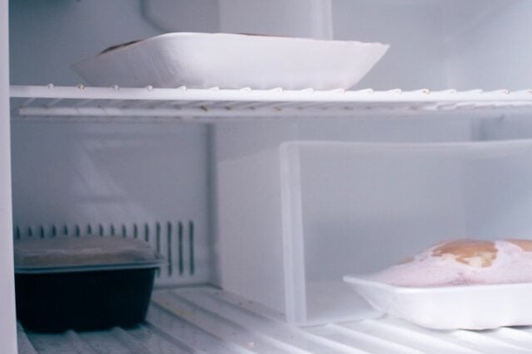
Not the pixel distance, the real one: how far is point (489, 225) from the black plastic container at pixel (82, 283)? No need to be exact.
0.5 m
Is the styrofoam tray at pixel (231, 61) nearer the camera than point (405, 16), or is it the reverse?
The styrofoam tray at pixel (231, 61)
Verify: point (379, 243) has smaller depth from the camera than the black plastic container at pixel (82, 283). (Y/N)
N
